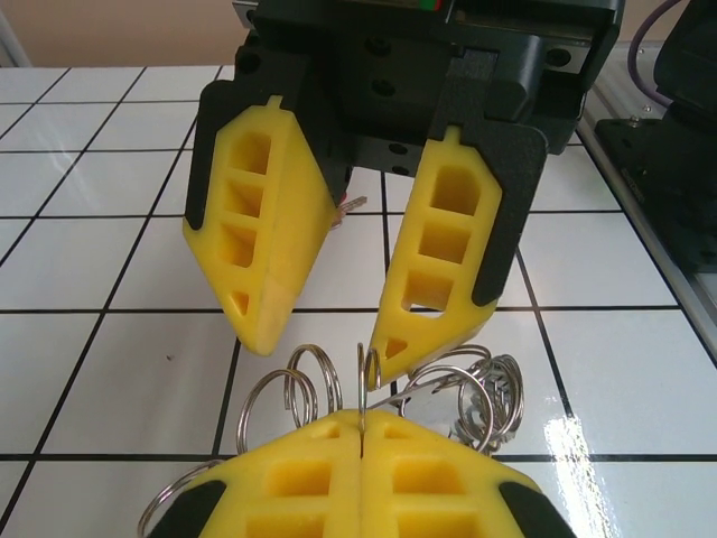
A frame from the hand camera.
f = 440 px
Estimate the true distance between point [482, 473] and point [455, 404].
1) 20.2 cm
2) 11.2 cm
1)

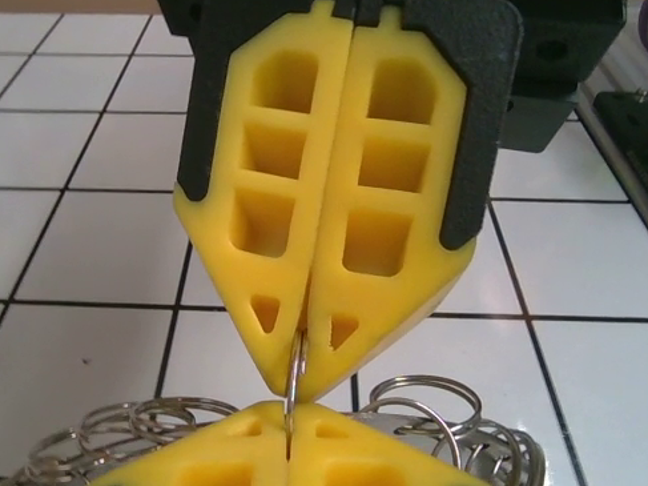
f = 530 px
Estimate the true distance between point [9, 316] and point [455, 41].
1) 29.5 cm
2) 20.6 cm
1)

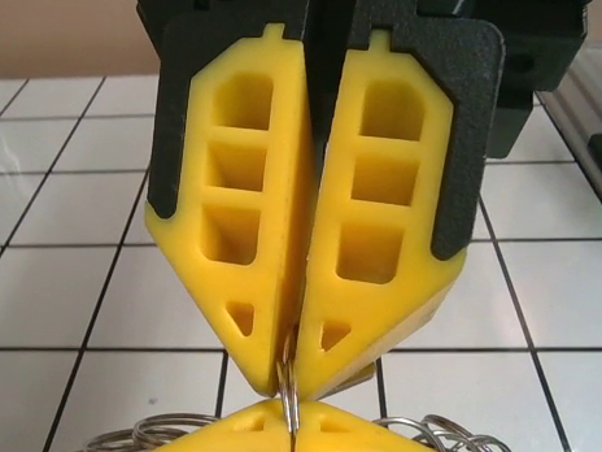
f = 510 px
Estimate the true distance between point [78, 318] and point [232, 55].
1) 54.4 cm
2) 32.5 cm
2)

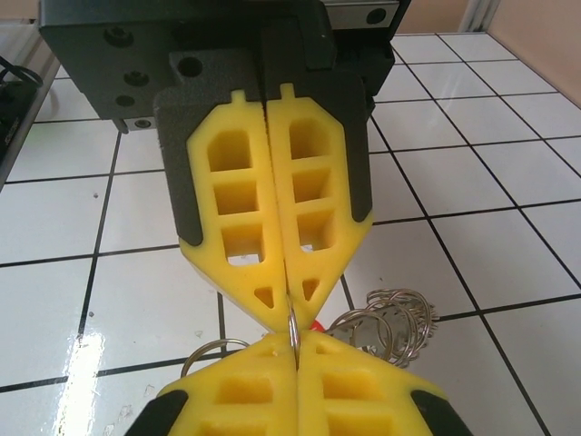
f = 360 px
Estimate the true distance between point [332, 77] and point [317, 361].
1) 3.2 cm
2) 6.9 cm
2)

